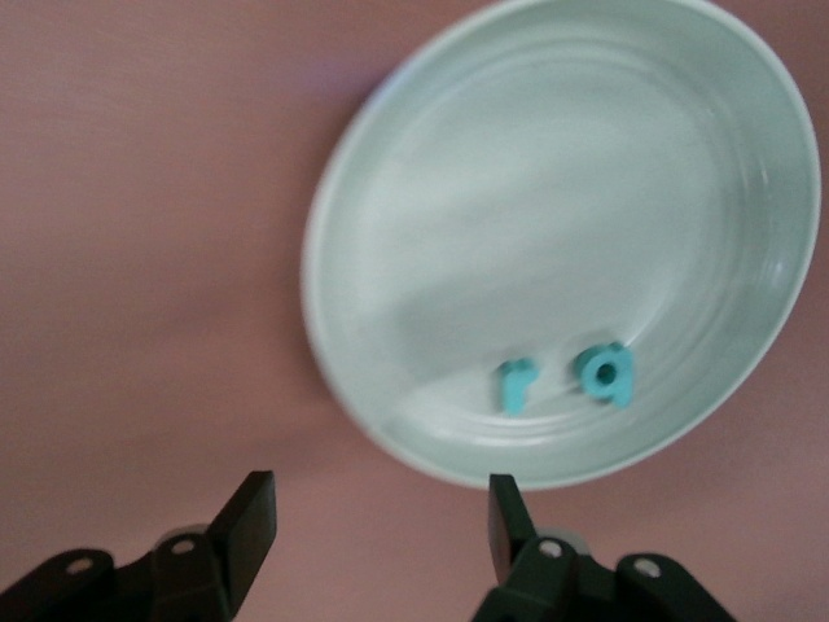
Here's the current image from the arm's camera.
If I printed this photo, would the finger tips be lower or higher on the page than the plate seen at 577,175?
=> lower
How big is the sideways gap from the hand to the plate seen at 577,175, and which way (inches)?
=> 2.9 in right
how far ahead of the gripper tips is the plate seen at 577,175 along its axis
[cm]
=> 4.2 cm
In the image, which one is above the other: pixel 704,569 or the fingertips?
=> the fingertips
